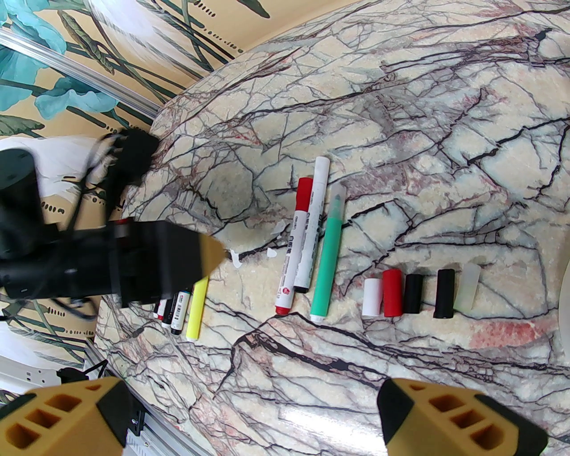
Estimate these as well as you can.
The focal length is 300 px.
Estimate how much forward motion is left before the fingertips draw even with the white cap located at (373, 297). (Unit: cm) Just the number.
12.0
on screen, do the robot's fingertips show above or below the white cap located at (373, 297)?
below
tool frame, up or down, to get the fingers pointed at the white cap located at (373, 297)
down
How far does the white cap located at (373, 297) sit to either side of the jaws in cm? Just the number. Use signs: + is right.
9.2
